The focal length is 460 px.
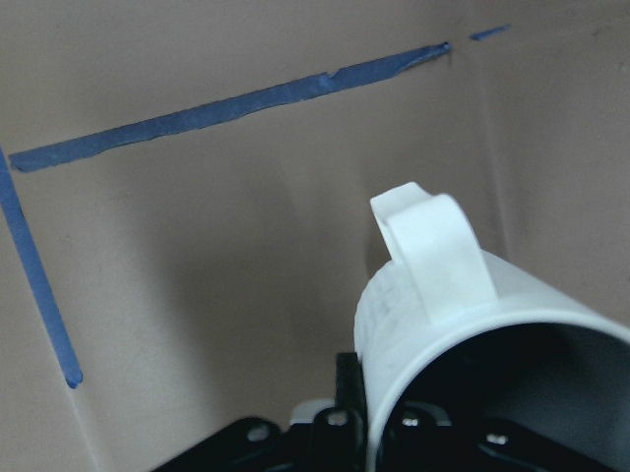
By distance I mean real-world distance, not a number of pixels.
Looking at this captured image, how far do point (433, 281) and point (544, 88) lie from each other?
0.141 m

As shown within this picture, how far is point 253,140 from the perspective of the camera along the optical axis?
0.226 meters

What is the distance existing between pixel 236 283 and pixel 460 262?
134mm

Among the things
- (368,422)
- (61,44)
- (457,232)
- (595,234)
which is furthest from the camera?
(595,234)

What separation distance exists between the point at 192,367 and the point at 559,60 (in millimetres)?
243

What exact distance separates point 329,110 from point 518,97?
0.302 ft

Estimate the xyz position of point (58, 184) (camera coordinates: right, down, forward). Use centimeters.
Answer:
(-13.2, -2.5, 22.8)

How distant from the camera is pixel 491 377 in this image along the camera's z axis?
196 mm

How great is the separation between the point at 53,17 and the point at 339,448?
0.744 ft

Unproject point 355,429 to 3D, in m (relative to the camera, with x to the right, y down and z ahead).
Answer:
(0.008, 0.045, 0.106)

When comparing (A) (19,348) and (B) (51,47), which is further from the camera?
(A) (19,348)

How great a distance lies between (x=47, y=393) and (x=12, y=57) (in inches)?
6.86

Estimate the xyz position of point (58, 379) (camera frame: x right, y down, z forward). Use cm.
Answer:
(-14.4, 7.8, 24.9)

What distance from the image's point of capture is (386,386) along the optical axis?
0.121 meters

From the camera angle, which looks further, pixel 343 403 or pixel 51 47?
pixel 51 47

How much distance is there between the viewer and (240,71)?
219mm

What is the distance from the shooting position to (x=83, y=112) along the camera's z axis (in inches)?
8.72

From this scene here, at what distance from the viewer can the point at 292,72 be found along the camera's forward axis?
220mm

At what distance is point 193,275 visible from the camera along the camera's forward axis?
0.239 m

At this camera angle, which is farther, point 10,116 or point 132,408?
point 132,408

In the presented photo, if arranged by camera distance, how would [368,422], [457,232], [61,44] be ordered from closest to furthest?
[368,422] < [457,232] < [61,44]

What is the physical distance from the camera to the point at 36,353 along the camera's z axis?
246 millimetres

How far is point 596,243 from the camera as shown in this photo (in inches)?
9.33
